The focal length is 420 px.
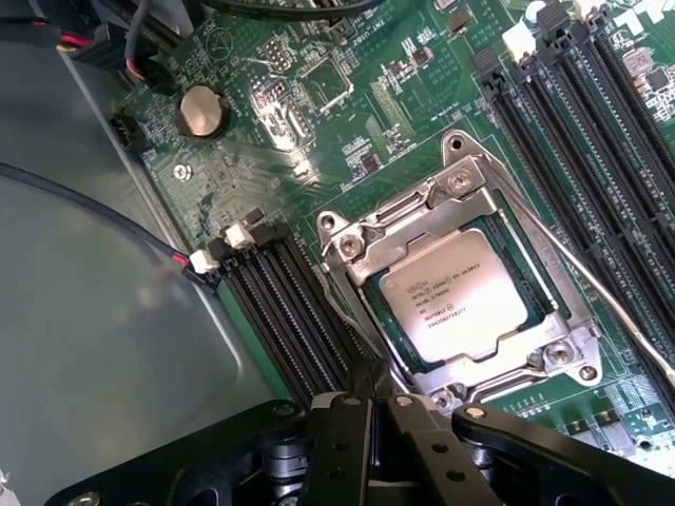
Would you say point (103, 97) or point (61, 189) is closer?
point (61, 189)

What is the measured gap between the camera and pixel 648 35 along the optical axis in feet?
0.413

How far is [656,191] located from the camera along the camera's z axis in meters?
0.130

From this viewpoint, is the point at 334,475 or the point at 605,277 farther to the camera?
the point at 605,277

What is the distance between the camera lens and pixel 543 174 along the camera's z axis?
13.8cm

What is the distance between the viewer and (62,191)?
0.470ft

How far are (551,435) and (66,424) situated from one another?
4.82 inches

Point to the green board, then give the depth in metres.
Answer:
(317, 138), 0.162 metres

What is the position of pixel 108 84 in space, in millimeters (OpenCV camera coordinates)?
(-106, -80, 190)

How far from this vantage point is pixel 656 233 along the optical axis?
0.131 meters

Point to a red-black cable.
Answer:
[108,211]

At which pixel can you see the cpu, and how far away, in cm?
(448, 296), 15.0 cm

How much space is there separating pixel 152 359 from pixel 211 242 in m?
0.048

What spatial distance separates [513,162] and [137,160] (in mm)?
157

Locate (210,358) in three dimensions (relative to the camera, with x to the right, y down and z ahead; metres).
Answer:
(-0.052, 0.041, 0.169)

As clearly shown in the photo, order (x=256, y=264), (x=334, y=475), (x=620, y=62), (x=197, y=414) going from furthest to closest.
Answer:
(x=256, y=264) > (x=197, y=414) > (x=620, y=62) > (x=334, y=475)

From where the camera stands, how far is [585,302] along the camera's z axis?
143 mm

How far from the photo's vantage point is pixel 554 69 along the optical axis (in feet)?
0.427

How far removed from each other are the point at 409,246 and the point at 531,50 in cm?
7.2

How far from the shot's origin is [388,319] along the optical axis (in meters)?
0.163
